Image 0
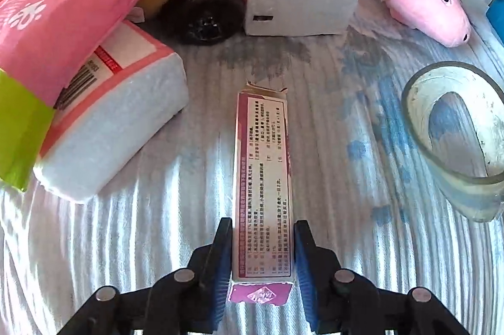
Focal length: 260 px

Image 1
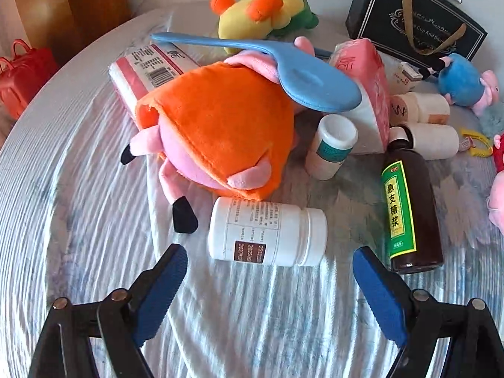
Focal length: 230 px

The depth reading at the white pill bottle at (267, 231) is 14cm.
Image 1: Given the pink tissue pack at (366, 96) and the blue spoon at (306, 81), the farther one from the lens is the pink tissue pack.
